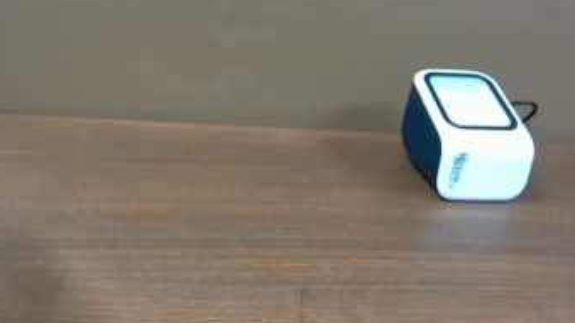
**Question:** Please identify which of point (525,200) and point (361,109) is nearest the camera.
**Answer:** point (525,200)

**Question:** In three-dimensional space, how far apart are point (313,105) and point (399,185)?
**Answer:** 15 cm

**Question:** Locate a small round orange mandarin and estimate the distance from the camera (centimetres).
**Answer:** small round orange mandarin not found

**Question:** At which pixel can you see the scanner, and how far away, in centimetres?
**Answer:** (465,137), 51 cm

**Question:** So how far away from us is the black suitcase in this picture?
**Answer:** no black suitcase in this image

